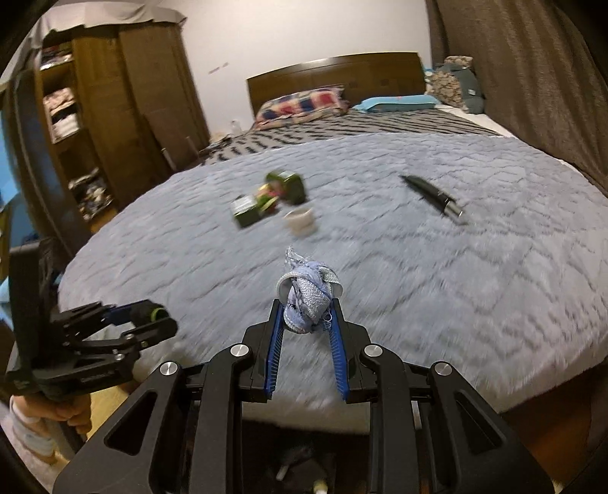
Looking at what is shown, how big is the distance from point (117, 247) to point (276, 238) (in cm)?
43.5

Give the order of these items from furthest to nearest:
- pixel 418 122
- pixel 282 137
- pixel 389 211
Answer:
pixel 282 137 → pixel 418 122 → pixel 389 211

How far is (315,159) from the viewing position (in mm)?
545

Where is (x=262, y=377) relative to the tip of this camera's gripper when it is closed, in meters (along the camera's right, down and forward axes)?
(-0.014, 0.004, -0.064)

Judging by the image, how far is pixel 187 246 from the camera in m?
0.338

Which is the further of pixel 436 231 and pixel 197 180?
pixel 197 180

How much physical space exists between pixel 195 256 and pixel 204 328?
0.134 meters

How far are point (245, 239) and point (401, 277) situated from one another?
0.206 m

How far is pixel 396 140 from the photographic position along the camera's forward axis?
569 millimetres

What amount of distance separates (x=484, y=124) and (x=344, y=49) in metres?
1.273

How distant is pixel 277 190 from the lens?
0.377m

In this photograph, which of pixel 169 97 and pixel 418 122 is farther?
pixel 169 97

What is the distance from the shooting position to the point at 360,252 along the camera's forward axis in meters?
0.225

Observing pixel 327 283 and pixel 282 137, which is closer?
pixel 327 283

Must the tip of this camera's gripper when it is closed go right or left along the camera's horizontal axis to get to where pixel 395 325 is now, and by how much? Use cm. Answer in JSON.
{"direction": "right", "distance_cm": 7.0}

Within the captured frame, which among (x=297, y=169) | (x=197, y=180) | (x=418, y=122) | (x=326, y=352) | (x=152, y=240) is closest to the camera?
(x=326, y=352)

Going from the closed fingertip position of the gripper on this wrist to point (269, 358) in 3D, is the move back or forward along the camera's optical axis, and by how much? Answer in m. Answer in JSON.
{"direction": "back", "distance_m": 0.055}

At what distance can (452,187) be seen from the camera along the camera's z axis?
299mm

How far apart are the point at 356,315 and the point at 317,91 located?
5.280 feet

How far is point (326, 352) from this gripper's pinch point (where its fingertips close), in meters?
0.064

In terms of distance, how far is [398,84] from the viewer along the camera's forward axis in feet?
4.533

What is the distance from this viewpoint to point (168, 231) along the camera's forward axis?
40.4 centimetres

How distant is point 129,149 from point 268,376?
177.5 centimetres

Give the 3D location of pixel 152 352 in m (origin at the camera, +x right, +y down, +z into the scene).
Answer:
(-0.176, 0.119, 0.213)

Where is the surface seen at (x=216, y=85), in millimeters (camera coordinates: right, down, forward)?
(-807, -1527, 1669)

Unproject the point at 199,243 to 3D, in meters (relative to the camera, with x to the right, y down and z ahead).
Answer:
(-0.161, -0.010, 0.338)

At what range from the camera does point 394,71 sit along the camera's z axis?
4.360 ft
